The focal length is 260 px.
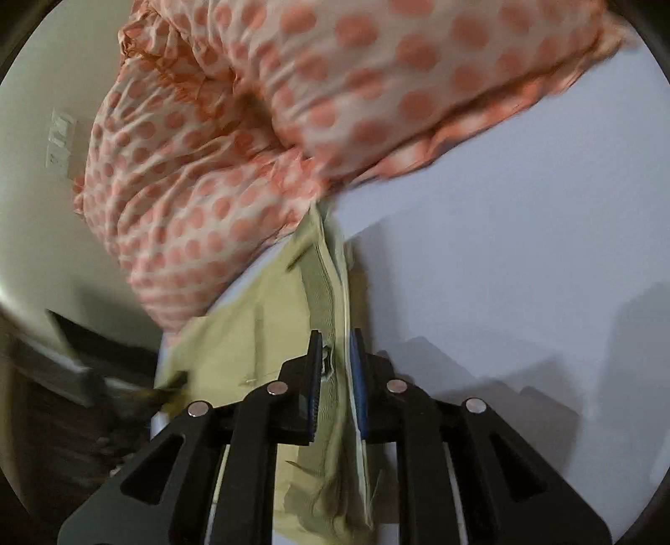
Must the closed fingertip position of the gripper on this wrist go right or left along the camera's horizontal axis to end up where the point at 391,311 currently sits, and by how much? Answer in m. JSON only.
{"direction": "right", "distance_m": 0.034}

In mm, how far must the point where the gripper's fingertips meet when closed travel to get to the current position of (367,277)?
67

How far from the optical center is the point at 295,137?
214 mm

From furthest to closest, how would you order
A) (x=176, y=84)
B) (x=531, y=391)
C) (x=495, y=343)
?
(x=176, y=84) > (x=495, y=343) > (x=531, y=391)

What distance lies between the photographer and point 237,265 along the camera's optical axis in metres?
0.319

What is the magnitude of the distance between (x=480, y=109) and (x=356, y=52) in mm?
104

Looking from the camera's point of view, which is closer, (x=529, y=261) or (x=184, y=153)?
(x=529, y=261)

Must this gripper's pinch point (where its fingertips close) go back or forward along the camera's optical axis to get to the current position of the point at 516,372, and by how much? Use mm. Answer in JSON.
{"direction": "back", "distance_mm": 35}

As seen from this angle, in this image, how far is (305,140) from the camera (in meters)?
0.202

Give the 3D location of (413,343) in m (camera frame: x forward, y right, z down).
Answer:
(0.138, 0.044, 0.039)

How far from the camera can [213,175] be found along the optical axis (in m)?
0.301

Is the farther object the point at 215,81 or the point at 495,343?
the point at 215,81

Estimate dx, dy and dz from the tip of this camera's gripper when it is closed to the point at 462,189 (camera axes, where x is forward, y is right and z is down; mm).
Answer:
(23, 85, -94)

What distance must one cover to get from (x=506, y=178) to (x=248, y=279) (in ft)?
0.943

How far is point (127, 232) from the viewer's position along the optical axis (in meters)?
0.334

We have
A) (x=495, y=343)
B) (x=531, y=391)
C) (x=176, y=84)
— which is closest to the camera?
(x=531, y=391)

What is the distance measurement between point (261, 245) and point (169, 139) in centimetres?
20.5

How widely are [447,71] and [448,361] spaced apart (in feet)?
0.605

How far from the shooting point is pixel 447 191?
6.33 inches

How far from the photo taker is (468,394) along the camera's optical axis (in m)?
0.105

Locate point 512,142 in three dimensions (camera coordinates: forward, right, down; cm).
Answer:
(13.2, 12.5, -9.3)

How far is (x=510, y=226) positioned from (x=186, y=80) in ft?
1.302

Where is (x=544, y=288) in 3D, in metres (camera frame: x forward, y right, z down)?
(0.098, 0.105, 0.007)

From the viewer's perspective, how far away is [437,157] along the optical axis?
0.177 metres

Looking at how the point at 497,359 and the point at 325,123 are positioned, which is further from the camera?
the point at 325,123

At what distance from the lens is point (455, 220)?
0.148 metres

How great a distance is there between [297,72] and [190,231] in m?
0.247
